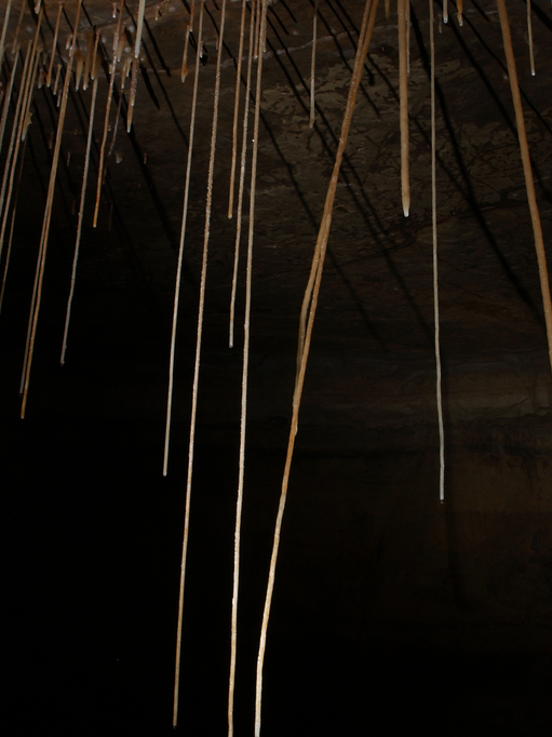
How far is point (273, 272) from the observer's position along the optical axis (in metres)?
4.42

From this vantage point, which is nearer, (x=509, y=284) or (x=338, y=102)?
(x=338, y=102)

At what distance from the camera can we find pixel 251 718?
5339 mm

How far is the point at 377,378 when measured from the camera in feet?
18.0

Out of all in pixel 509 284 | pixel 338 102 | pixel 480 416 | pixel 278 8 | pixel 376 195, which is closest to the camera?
pixel 278 8

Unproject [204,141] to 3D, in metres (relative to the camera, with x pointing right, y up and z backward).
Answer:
(-0.31, 1.00, -3.24)

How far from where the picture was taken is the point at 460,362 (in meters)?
5.26

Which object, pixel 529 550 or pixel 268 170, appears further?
pixel 529 550

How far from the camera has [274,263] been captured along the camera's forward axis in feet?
14.1

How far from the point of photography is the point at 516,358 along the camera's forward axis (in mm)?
5100

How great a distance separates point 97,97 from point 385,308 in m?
2.37

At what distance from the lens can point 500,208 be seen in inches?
141

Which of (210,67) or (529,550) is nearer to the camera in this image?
(210,67)

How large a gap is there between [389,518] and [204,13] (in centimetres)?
384

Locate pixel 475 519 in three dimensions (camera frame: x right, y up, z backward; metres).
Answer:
(1.39, -1.03, -5.15)

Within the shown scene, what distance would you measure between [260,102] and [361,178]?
2.20ft

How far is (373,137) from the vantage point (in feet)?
10.3

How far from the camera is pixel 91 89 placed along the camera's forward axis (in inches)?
116

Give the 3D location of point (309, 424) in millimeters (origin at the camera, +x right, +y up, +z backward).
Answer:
(263, -404, -5628)

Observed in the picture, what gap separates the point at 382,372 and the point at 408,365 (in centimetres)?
20

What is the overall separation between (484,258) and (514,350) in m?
1.27

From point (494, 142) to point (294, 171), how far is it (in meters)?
0.93

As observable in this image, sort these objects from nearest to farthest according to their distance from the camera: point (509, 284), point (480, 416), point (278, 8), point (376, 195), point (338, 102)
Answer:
point (278, 8), point (338, 102), point (376, 195), point (509, 284), point (480, 416)
